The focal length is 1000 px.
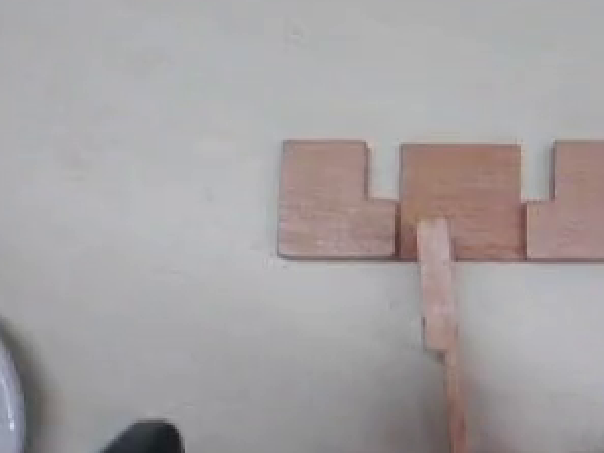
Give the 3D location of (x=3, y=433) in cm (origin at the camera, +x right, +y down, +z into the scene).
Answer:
(-6.0, 4.2, 20.6)

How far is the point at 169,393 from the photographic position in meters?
0.209

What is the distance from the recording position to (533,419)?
19.9 cm

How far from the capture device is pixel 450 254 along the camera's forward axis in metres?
0.204

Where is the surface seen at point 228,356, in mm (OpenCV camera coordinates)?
(-15, 27, 209)

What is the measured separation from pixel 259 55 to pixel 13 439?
9.4 centimetres

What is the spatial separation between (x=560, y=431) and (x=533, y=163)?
0.055 meters

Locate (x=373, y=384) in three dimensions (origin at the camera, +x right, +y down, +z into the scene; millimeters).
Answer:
(15, 33, 204)

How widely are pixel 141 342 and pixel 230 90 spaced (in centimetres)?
5.7

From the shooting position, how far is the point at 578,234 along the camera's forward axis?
200mm

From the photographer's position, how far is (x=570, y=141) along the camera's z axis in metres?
0.204

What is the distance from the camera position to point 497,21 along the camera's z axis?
213mm

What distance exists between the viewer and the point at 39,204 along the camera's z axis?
21.9cm

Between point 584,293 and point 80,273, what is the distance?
0.105 meters

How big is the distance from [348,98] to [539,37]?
1.68 inches

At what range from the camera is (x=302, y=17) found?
21.9 cm

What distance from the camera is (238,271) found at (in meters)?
0.211

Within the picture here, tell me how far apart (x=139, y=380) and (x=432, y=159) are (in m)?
0.076
